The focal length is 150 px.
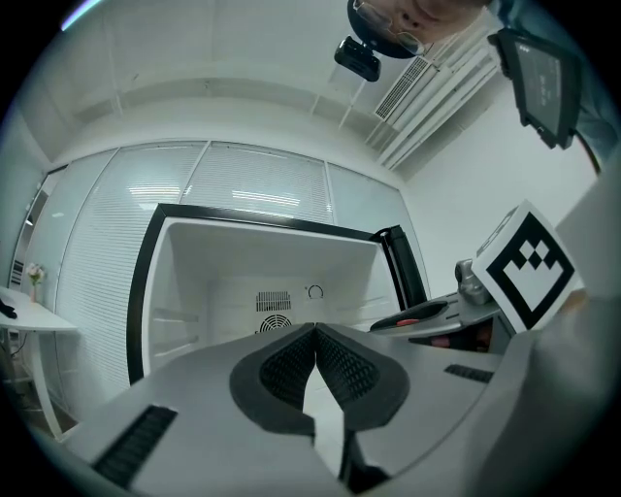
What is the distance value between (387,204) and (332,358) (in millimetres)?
1684

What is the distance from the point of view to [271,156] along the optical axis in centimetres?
110.2

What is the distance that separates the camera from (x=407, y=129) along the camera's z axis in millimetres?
1218

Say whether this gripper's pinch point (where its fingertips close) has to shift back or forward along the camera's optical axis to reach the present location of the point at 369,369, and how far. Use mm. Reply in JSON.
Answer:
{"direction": "back", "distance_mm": 53}

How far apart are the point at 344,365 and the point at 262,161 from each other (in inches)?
52.54

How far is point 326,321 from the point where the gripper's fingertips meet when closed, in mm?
318

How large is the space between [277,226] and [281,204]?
83.6 cm

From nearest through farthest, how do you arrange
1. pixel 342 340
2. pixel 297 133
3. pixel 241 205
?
pixel 342 340
pixel 241 205
pixel 297 133

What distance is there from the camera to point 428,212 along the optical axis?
1530mm

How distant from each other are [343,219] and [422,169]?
5.139ft

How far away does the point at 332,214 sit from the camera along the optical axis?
1.106 m

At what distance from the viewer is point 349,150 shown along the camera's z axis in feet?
5.067

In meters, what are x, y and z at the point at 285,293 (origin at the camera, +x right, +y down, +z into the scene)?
(-0.074, 0.114, 0.375)

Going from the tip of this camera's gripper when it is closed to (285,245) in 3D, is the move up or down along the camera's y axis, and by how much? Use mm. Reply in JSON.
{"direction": "up", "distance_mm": 63}

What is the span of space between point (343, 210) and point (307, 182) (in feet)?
1.234

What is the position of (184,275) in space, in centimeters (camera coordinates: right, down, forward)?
(-19.7, 3.8, 18.0)

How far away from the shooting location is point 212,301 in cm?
28.8

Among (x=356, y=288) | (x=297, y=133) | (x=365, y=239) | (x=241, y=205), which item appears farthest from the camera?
(x=297, y=133)

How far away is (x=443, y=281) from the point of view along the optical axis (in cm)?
126.6

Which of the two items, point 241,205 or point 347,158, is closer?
point 241,205

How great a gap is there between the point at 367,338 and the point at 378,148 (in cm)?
255.7

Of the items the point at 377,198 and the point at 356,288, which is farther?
the point at 377,198

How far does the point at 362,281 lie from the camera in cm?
32.7

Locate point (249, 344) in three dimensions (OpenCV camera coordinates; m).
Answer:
(-0.036, 0.053, 0.070)

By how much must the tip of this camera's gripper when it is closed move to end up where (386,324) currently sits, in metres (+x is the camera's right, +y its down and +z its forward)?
(0.080, 0.036, 0.045)

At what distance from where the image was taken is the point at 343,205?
1.181 metres

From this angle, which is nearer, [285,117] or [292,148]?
[292,148]
